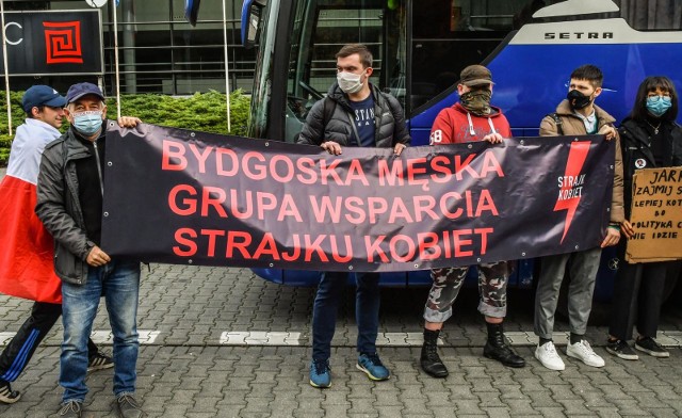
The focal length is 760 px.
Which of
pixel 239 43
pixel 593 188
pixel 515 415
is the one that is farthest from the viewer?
pixel 239 43

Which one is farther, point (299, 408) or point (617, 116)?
point (617, 116)

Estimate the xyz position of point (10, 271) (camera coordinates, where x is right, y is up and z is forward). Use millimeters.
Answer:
(-1963, -370, 4484)

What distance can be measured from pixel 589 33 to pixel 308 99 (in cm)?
218

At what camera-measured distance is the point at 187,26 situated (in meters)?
20.9

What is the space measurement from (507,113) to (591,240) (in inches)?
46.0

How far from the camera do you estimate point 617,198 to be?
5.25 metres

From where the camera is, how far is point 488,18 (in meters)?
5.66

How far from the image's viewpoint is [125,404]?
4414mm

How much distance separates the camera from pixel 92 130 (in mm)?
4227

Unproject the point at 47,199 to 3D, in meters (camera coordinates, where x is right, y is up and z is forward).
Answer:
(-1.60, 0.05, 4.11)

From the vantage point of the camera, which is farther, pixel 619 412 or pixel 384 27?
pixel 384 27

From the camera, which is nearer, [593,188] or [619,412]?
[619,412]

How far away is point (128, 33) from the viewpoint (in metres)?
21.0

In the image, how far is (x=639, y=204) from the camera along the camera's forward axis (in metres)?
5.27

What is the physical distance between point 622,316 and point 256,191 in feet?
9.09

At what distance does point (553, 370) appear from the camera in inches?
203

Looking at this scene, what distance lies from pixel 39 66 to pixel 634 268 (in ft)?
54.3

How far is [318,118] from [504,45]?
177 centimetres

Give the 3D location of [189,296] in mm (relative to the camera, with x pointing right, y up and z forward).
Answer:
(-1437, -832, 7152)

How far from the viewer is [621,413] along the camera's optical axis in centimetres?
446

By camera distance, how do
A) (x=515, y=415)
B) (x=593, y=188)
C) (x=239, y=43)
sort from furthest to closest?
(x=239, y=43)
(x=593, y=188)
(x=515, y=415)

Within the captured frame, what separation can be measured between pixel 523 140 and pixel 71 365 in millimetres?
3139
